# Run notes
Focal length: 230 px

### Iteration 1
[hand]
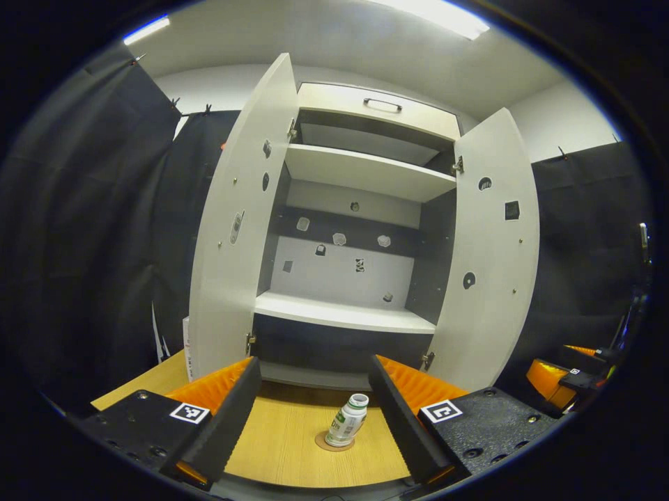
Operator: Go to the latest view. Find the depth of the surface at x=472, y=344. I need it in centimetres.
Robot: 34.3
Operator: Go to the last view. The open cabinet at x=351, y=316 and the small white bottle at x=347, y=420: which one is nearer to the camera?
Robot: small white bottle

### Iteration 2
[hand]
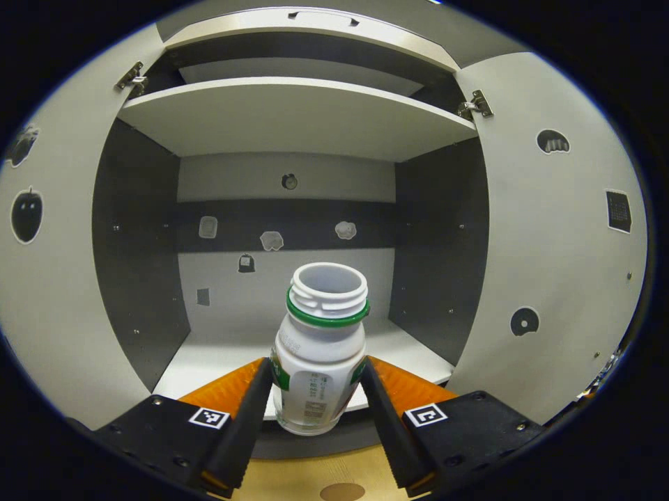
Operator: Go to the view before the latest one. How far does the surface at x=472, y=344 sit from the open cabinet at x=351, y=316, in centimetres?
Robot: 30.2
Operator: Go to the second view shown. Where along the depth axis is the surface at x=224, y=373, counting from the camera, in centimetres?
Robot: 28.2
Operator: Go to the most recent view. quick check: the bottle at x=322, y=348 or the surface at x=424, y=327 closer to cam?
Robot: bottle at x=322, y=348
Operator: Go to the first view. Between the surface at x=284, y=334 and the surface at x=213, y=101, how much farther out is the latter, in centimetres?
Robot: 23.9
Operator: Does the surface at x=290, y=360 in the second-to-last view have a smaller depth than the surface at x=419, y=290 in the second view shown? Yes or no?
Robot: no
